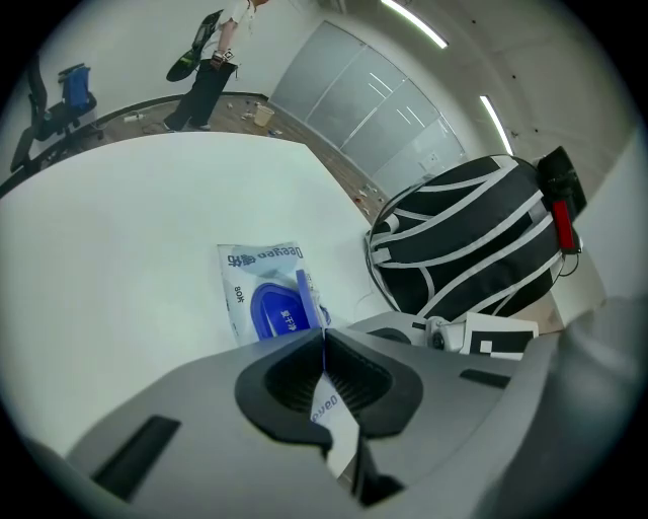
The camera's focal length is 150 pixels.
Order the surface at (x=416, y=136) and the surface at (x=263, y=183) by distance to the camera: which is closest? Answer: The surface at (x=263, y=183).
Order the surface at (x=329, y=269) and the surface at (x=375, y=184) by distance to the camera: which is closest? Answer: The surface at (x=329, y=269).
Order the surface at (x=272, y=271) and the surface at (x=408, y=252) by distance to the camera: which is closest? Answer: The surface at (x=272, y=271).
camera to the surface at (x=224, y=169) distance pls
Report lengths in mm. Answer: Approx. 207 millimetres.
Between the surface at (x=416, y=136) and the surface at (x=408, y=252), how far is it (mm)? Answer: Approx. 4190 millimetres.
Next, the distance between the surface at (x=263, y=183) and the surface at (x=272, y=271). Report lengths in mm. Answer: Approx. 181 millimetres.
Roughly how far is the surface at (x=329, y=269) from the surface at (x=224, y=169) in the actual scene (mm)? Answer: Approx. 245 millimetres.
